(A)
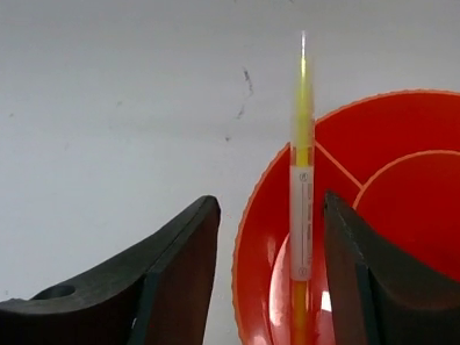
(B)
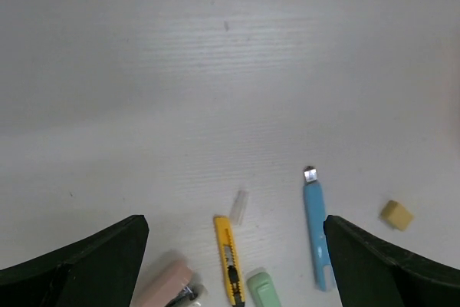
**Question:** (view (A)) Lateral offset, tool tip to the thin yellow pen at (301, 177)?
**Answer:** Right by 1.1 centimeters.

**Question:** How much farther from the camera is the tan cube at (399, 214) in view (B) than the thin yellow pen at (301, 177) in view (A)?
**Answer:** 14.4 centimeters.

